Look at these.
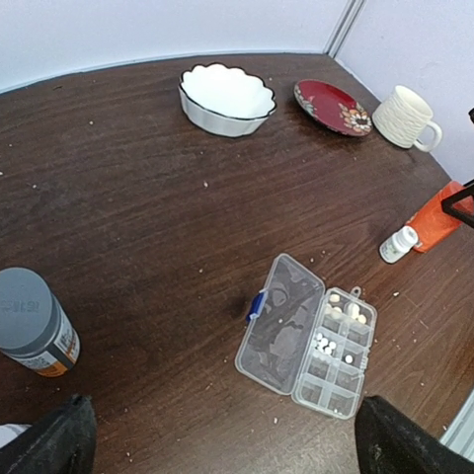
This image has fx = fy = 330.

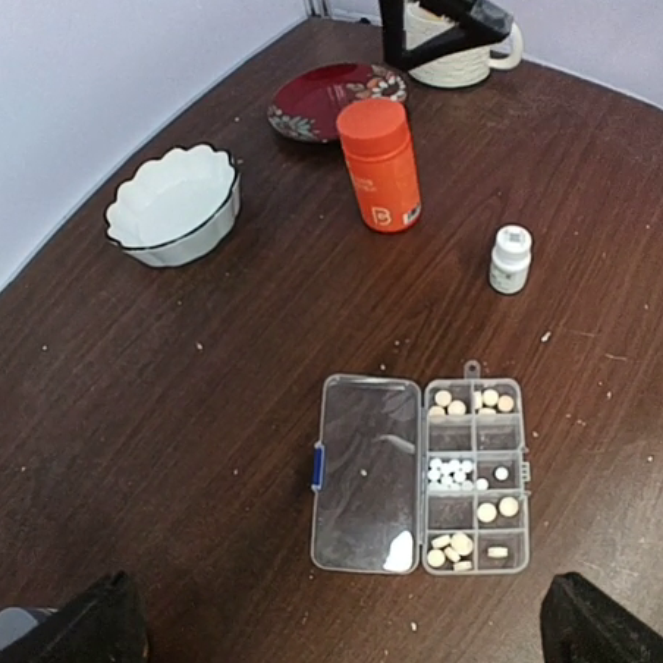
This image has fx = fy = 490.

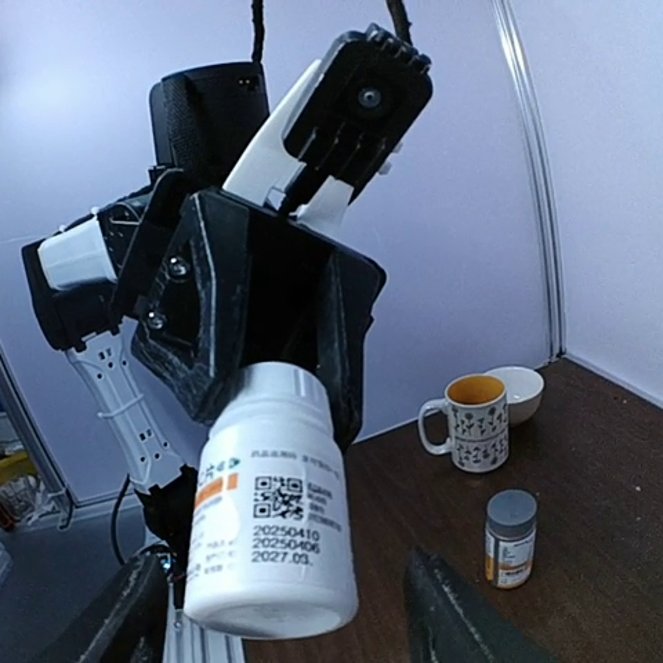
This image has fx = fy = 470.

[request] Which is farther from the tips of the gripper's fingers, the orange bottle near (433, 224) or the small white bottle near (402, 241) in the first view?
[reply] the orange bottle
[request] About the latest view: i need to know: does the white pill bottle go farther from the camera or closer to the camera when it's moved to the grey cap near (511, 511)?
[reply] farther
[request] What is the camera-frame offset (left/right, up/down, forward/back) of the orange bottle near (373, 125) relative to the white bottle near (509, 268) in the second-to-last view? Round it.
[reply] left: 10 cm; up: 10 cm; back: 1 cm
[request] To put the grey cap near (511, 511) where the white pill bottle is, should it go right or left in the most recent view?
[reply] left
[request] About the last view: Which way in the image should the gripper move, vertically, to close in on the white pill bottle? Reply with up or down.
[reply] up
